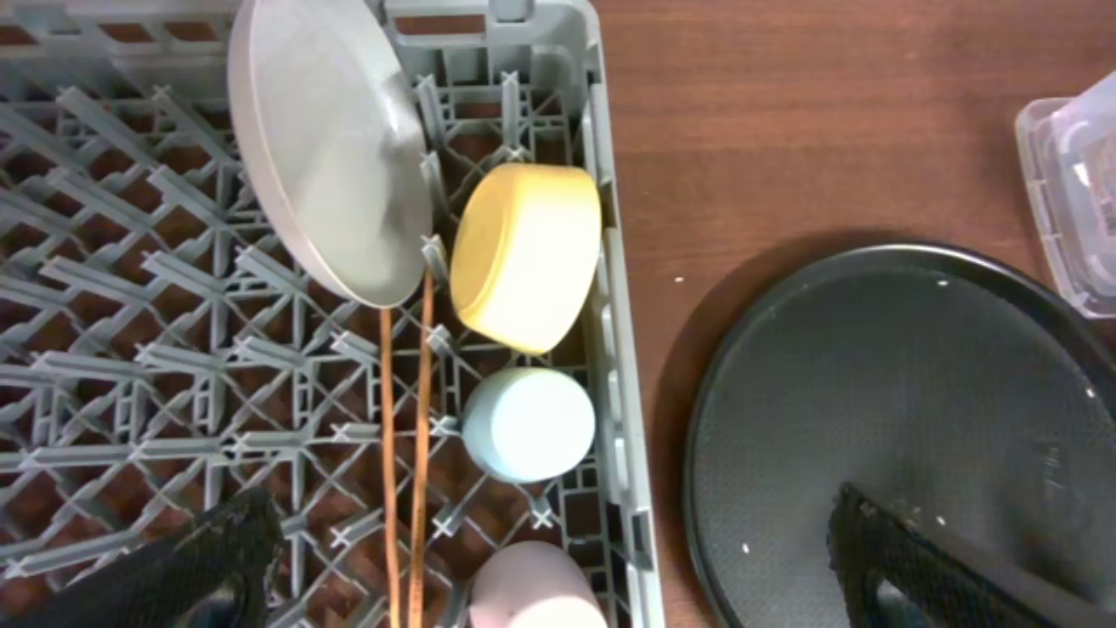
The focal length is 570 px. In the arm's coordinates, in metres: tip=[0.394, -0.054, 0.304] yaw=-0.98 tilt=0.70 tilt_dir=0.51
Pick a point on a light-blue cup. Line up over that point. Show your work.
Light-blue cup: pixel (529, 421)
Where the gripper would land: (530, 472)
Offset right in the picture ~ -0.001 m
Offset up in the picture ~ 0.027 m
Picture right, in the arm's axes = (cos(yaw), sin(yaw)) = (cos(-0.98), sin(-0.98)) = (0.557, -0.830)
Picture up, in the arm's axes = (-sin(yaw), cos(yaw)) = (0.830, 0.557)
Move = offset right * picture right + offset up * picture up = -0.001 * (0.557, -0.830) + 0.027 * (0.830, 0.557) = (0.022, 0.016) m
New position = tip + move = (0.394, -0.054) + (0.022, 0.016) = (0.416, -0.038) m
Length of the move = sqrt(0.022**2 + 0.016**2) = 0.027 m
Lined up before the move (within 0.02 m)? 0.027 >= 0.02, so no
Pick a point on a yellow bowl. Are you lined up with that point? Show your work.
Yellow bowl: pixel (529, 253)
Where the gripper would land: (530, 472)
Offset right in the picture ~ -0.003 m
Offset up in the picture ~ 0.110 m
Picture right, in the arm's axes = (cos(yaw), sin(yaw)) = (cos(-0.98), sin(-0.98)) = (0.557, -0.830)
Picture up, in the arm's axes = (-sin(yaw), cos(yaw)) = (0.830, 0.557)
Move = offset right * picture right + offset up * picture up = -0.003 * (0.557, -0.830) + 0.110 * (0.830, 0.557) = (0.090, 0.064) m
New position = tip + move = (0.394, -0.054) + (0.090, 0.064) = (0.484, 0.010) m
Length of the move = sqrt(0.090**2 + 0.064**2) = 0.110 m
Lined up (within 0.02 m)? 0.110 >= 0.02, so no
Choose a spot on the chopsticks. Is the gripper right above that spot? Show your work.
Chopsticks: pixel (422, 456)
Where the gripper would land: (530, 472)
Offset right in the picture ~ -0.069 m
Offset up in the picture ~ 0.008 m
Picture right, in the arm's axes = (cos(yaw), sin(yaw)) = (cos(-0.98), sin(-0.98)) = (0.557, -0.830)
Picture up, in the arm's axes = (-sin(yaw), cos(yaw)) = (0.830, 0.557)
Move = offset right * picture right + offset up * picture up = -0.069 * (0.557, -0.830) + 0.008 * (0.830, 0.557) = (-0.032, 0.062) m
New position = tip + move = (0.394, -0.054) + (-0.032, 0.062) = (0.362, 0.008) m
Length of the move = sqrt((-0.032)**2 + 0.062**2) = 0.070 m
Lined up (within 0.02 m)? 0.070 >= 0.02, so no
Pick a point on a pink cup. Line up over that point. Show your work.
Pink cup: pixel (530, 590)
Where the gripper would land: (530, 472)
Offset right in the picture ~ 0.002 m
Offset up in the picture ~ -0.060 m
Picture right, in the arm's axes = (cos(yaw), sin(yaw)) = (cos(-0.98), sin(-0.98)) = (0.557, -0.830)
Picture up, in the arm's axes = (-sin(yaw), cos(yaw)) = (0.830, 0.557)
Move = offset right * picture right + offset up * picture up = 0.002 * (0.557, -0.830) + (-0.060) * (0.830, 0.557) = (-0.049, -0.035) m
New position = tip + move = (0.394, -0.054) + (-0.049, -0.035) = (0.345, -0.089) m
Length of the move = sqrt((-0.049)**2 + (-0.035)**2) = 0.060 m
Lined up before the move (within 0.02 m)? 0.060 >= 0.02, so no
